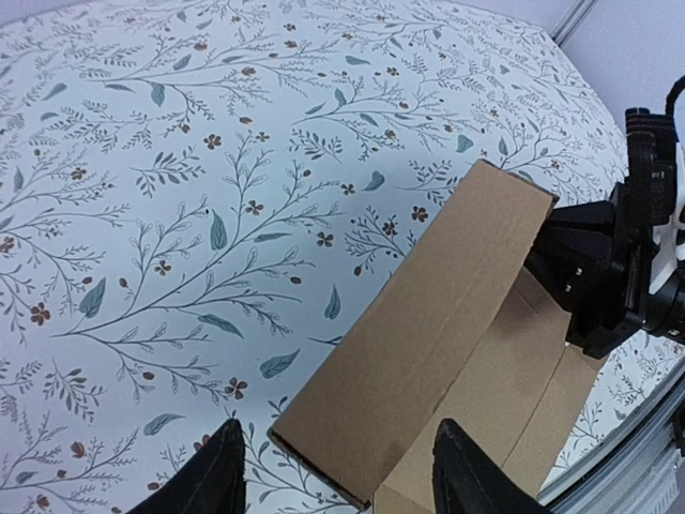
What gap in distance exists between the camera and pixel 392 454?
12.4 centimetres

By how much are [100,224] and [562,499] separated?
482mm

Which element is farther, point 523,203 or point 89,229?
point 89,229

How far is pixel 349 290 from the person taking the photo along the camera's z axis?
0.279 metres

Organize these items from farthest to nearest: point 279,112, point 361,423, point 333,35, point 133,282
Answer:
point 333,35 → point 279,112 → point 133,282 → point 361,423

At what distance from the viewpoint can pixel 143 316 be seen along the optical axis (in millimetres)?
234

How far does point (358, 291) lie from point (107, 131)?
27.5cm

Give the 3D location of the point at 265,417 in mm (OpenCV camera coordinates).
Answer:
(-50, 113, 228)

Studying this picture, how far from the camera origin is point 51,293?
0.719ft

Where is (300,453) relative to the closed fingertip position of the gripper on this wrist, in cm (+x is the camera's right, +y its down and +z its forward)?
(-1.6, 2.6, 3.4)

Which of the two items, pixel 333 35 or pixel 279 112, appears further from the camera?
pixel 333 35

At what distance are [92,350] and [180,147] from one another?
18.6 centimetres

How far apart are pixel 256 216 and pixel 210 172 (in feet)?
0.191

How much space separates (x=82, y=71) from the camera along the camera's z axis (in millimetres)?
306

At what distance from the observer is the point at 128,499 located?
0.179 metres

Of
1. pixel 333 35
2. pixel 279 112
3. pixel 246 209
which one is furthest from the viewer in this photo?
pixel 333 35

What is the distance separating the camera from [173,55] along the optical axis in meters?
0.340

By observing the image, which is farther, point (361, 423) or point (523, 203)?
point (523, 203)

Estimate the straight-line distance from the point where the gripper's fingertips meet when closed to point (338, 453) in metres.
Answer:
0.041

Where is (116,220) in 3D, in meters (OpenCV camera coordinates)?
(-0.179, -0.026, 0.256)

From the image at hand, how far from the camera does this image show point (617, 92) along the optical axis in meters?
0.564

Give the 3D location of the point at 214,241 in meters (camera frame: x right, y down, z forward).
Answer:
(-0.096, -0.008, 0.269)

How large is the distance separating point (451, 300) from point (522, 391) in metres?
0.140

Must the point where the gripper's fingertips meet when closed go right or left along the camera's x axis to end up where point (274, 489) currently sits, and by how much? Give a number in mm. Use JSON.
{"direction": "left", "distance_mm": 44}

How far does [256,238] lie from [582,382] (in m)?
0.293

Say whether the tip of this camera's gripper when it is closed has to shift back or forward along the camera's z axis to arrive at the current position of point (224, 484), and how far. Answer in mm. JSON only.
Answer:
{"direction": "back", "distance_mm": 19}

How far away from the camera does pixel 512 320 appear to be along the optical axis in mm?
244
